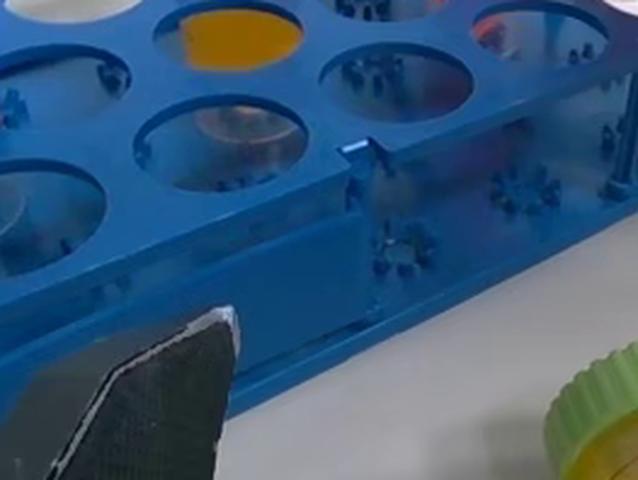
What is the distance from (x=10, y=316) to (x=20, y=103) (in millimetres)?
62

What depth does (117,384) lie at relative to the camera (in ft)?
0.255

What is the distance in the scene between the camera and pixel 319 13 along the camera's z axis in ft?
0.664

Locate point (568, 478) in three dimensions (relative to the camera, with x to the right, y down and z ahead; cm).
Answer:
(4.0, 3.9, 15.0)

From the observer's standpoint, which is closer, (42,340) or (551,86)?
(42,340)

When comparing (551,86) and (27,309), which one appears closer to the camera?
(27,309)

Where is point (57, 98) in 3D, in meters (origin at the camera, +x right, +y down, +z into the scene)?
(-0.049, -0.027, 0.193)

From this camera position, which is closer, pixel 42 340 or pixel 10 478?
pixel 10 478

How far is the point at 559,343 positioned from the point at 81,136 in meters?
0.097

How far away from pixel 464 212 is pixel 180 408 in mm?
138

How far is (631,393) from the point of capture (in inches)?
5.66

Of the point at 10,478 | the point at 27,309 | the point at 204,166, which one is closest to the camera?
the point at 10,478

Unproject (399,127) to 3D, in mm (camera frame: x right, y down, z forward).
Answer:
(14, -20, 169)

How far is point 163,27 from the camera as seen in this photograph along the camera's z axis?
0.203 meters

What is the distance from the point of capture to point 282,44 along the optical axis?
0.672ft

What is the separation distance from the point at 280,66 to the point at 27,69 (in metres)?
0.050

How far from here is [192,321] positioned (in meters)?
0.096

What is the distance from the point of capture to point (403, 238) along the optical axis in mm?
210

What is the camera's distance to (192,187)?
6.73 inches

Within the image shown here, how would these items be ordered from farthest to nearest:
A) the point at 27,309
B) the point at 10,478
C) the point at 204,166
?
the point at 204,166, the point at 27,309, the point at 10,478

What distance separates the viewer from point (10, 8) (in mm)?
224
